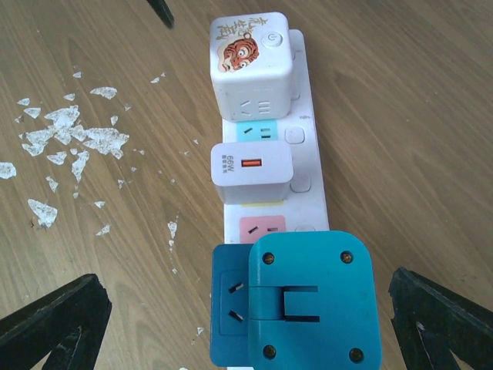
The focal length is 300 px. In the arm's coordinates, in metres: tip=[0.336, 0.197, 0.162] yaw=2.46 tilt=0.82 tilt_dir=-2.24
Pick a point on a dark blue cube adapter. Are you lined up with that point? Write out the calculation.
Dark blue cube adapter: pixel (295, 301)
Where the gripper would land, going straight down: (250, 292)
Error right in the picture ≈ 0.019 m
Error up in the picture ≈ -0.004 m
Picture right, in the arm's axes = (cos(yaw), sin(yaw)) = (cos(2.46), sin(2.46)) = (-0.777, 0.630)
Picture up, in the arm's axes = (-sin(yaw), cos(yaw)) = (-0.630, -0.777)
Move = error right × picture right + error up × picture up = 0.019 × (-0.777, 0.630) + (-0.004) × (-0.630, -0.777) = (-0.012, 0.015) m
Target = tip + move = (0.336, 0.197) + (-0.012, 0.015) = (0.324, 0.212) m
Length of the move = √((-0.012)² + 0.015²) = 0.019 m
Lined up (within 0.02 m)? 0.019 < 0.02, so yes
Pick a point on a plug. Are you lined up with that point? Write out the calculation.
Plug: pixel (252, 171)
Where the gripper would land, going straight down: (250, 292)
Error right in the picture ≈ 0.001 m
Error up in the picture ≈ 0.070 m
Picture right, in the arm's axes = (cos(yaw), sin(yaw)) = (cos(2.46), sin(2.46)) = (-0.777, 0.630)
Picture up, in the arm's axes = (-sin(yaw), cos(yaw)) = (-0.630, -0.777)
Move = error right × picture right + error up × picture up = 0.001 × (-0.777, 0.630) + 0.070 × (-0.630, -0.777) = (-0.045, -0.054) m
Target = tip + move = (0.336, 0.197) + (-0.045, -0.054) = (0.291, 0.143) m
Length of the move = √((-0.045)² + (-0.054)²) = 0.070 m
Lined up (within 0.02 m)? 0.070 ≥ 0.02, so no
